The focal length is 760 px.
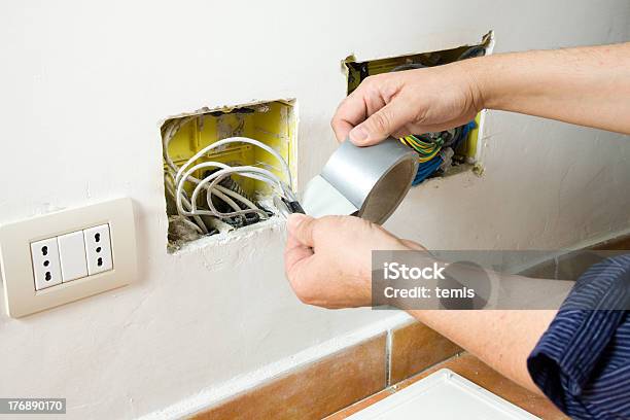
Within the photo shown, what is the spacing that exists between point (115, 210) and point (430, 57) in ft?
1.68

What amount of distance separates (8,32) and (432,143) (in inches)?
23.2

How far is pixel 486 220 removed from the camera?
1180mm

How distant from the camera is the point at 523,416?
40.2 inches

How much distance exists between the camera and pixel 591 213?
1.36 m

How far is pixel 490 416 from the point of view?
102cm

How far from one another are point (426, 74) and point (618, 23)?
1.88 feet

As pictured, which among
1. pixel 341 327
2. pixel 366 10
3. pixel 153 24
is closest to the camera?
pixel 153 24

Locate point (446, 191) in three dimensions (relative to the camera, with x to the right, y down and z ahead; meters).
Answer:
(0.19, -0.03, 1.10)

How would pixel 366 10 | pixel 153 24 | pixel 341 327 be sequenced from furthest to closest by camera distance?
pixel 341 327 → pixel 366 10 → pixel 153 24

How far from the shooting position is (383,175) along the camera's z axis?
0.73 meters

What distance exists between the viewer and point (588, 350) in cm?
51

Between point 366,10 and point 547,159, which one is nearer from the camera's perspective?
point 366,10

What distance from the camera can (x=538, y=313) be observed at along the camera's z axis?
1.90ft

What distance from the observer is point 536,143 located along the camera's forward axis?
1.20 m

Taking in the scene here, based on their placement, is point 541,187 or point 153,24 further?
point 541,187

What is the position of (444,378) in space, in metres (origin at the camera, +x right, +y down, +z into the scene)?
(0.19, 0.24, 1.10)

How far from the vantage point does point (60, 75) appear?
0.69 m

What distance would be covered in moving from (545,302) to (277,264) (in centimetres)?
42

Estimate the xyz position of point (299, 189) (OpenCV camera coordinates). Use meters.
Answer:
(-0.02, -0.02, 0.93)

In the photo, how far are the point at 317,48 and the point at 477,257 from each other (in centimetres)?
48

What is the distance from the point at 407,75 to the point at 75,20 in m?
0.35
